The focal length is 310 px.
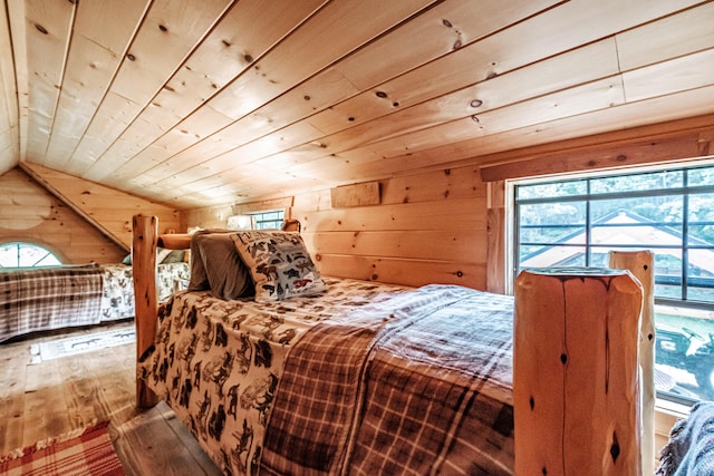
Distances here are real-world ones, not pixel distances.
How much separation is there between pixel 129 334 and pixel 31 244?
2426mm

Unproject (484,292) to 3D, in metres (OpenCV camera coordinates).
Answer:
(0.69, 0.30, 1.65)

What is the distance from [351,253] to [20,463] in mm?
1971

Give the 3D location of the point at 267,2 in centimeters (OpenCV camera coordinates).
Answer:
(-29, -77, 100)

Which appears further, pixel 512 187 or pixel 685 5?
pixel 512 187

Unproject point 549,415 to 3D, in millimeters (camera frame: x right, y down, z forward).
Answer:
(257, 237, 408)

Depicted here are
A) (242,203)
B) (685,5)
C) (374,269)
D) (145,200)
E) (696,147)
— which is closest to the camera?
(685,5)

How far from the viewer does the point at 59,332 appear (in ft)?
10.2

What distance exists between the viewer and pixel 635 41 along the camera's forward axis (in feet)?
2.95

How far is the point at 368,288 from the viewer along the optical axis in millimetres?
1945

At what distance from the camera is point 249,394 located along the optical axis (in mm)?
985

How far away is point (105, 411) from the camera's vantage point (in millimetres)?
1670

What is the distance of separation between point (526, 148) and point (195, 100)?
179 centimetres

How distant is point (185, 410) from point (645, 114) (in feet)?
7.26

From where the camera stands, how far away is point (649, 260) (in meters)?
0.85

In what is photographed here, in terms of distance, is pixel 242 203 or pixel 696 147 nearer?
pixel 696 147

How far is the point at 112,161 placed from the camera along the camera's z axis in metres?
3.15

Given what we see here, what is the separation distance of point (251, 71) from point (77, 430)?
6.26 ft

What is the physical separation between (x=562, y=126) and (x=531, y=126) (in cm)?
12

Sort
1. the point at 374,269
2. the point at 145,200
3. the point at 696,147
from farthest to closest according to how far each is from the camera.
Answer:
the point at 145,200, the point at 374,269, the point at 696,147

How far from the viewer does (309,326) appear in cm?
107

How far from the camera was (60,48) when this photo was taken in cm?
141
